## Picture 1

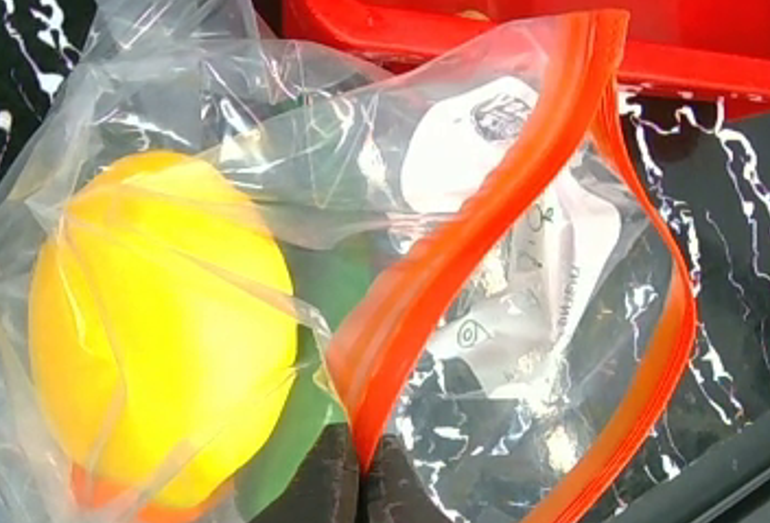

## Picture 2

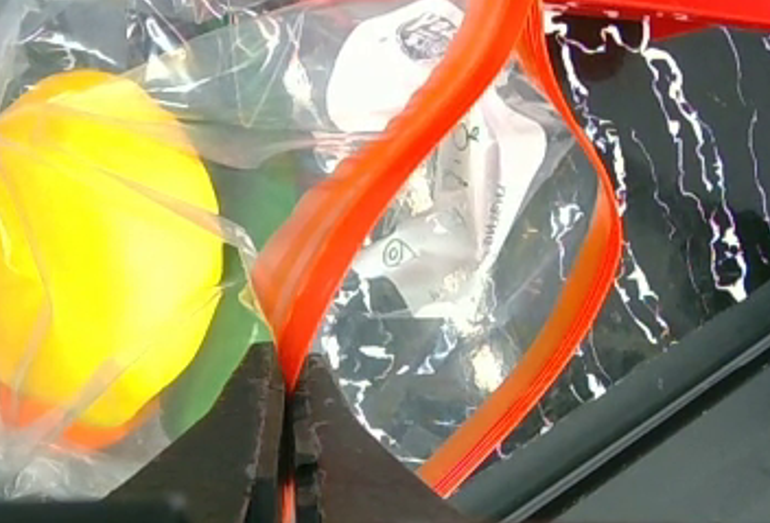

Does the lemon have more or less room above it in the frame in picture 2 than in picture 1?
less

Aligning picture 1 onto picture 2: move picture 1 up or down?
up

